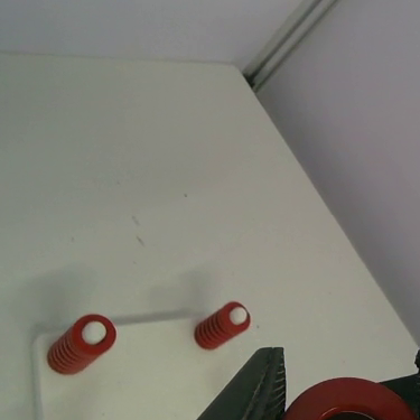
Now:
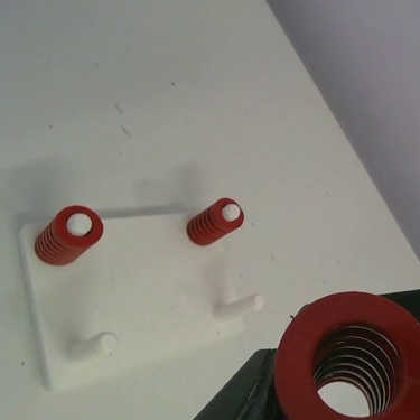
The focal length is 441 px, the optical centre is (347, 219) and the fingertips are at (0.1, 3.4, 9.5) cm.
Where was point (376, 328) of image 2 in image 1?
[368, 412]
